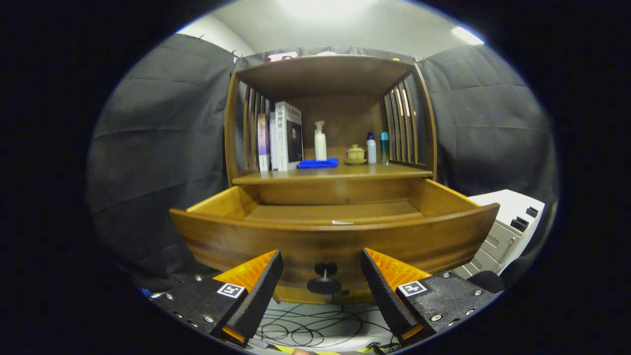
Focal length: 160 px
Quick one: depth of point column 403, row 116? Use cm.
45.9cm.

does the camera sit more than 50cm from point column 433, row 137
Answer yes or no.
No.

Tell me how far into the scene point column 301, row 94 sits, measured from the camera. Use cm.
59.7cm.

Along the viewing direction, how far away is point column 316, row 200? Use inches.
19.4in.

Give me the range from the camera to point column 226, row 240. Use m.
0.172m.

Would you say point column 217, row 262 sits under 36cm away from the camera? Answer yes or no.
Yes.

